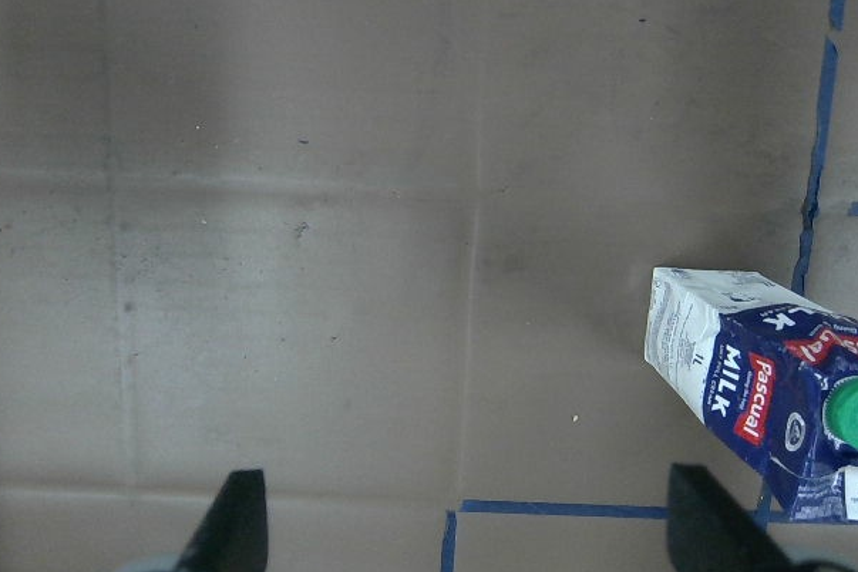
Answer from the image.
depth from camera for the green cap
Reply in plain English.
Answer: The green cap is at a depth of 0.283 metres.
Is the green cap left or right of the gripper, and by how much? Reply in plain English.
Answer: Measured sideways from the fingers, the position of the green cap is 0.173 metres to the right.
